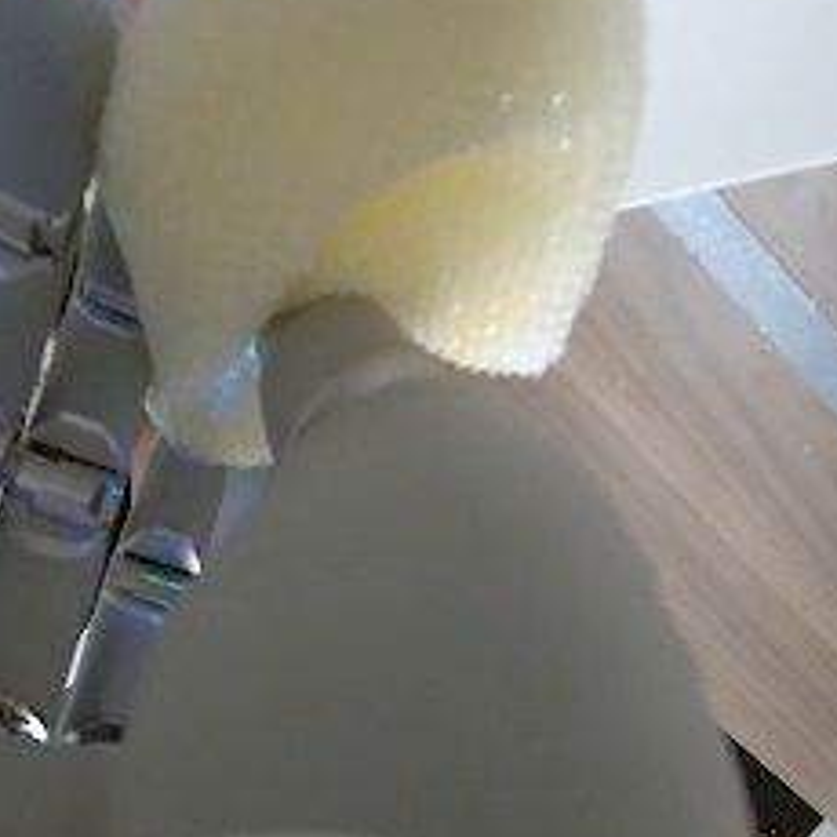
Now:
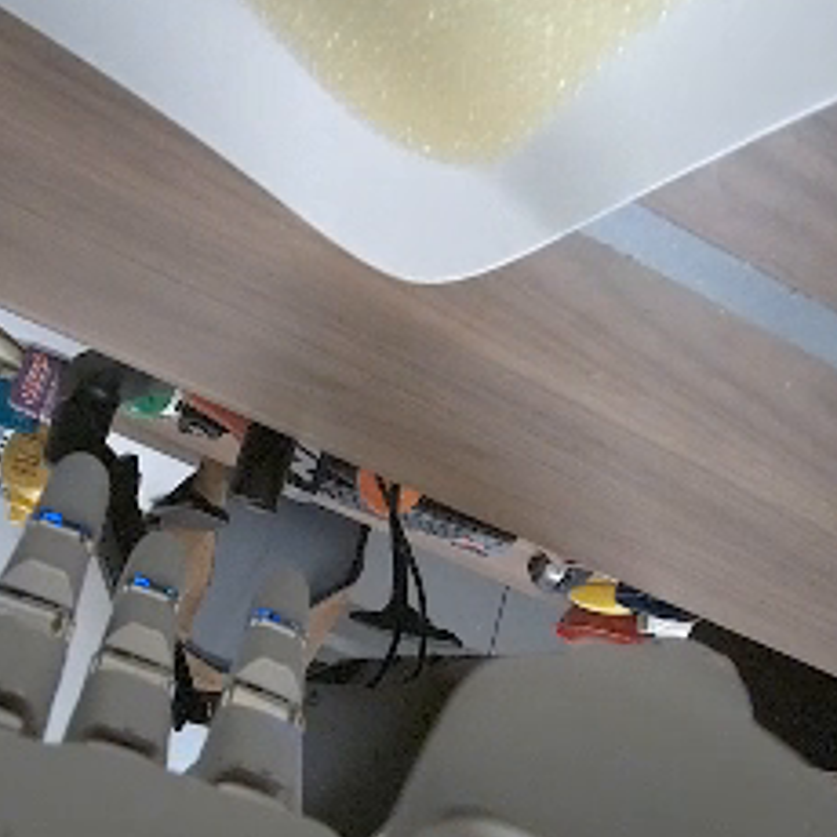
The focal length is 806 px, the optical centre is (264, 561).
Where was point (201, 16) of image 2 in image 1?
out of view
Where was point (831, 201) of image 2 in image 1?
out of view
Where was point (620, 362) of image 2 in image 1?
[649, 373]
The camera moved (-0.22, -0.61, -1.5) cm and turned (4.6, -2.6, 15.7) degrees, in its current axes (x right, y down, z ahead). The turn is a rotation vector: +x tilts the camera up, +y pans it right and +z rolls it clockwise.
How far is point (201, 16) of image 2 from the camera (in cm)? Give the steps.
Match in image 1: out of view, so can't triangulate
Depth ≈ 17.9 cm
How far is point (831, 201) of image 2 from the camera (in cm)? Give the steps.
Match in image 1: out of view, so can't triangulate
Depth ≈ 18.5 cm
